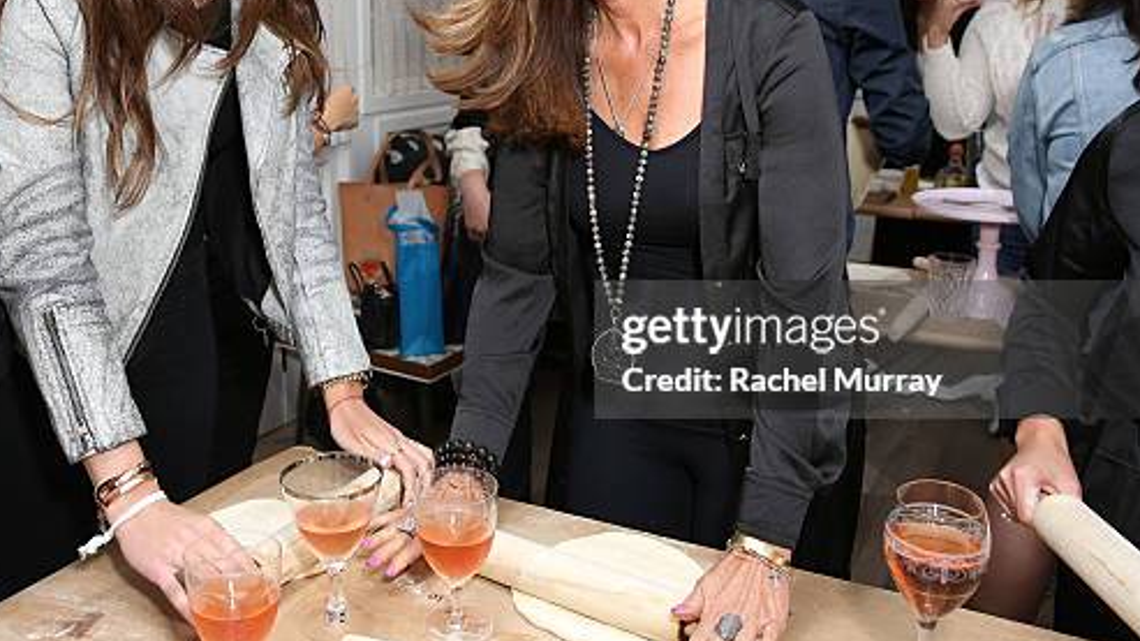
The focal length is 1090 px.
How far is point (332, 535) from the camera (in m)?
1.079
